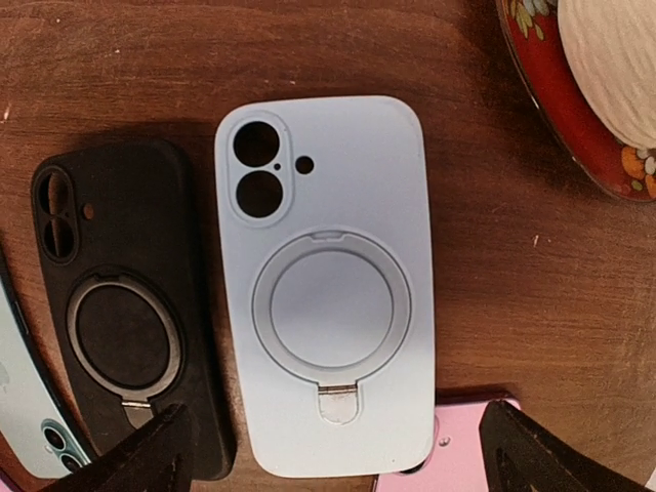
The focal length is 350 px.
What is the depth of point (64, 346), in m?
0.117
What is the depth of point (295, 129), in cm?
11.5
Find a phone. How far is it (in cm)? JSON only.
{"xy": [454, 468], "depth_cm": 14.4}
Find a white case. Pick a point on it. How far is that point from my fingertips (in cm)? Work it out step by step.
Where the fingertips would meet: at (338, 429), depth ≈ 9.2 cm
White case: at (329, 276), depth ≈ 12.0 cm
Forward = object depth - fingertip depth = 12.0 - 9.2 = 2.8 cm
Right of the fingertips ≈ -0.3 cm
Down from the fingertips ≈ -4.3 cm
Distance = √(forward² + right² + down²) = √(2.8² + (-0.3)² + (-4.3)²) = 5.1 cm
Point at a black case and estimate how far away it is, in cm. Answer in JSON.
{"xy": [124, 272], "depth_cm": 11.6}
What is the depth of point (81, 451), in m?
0.127
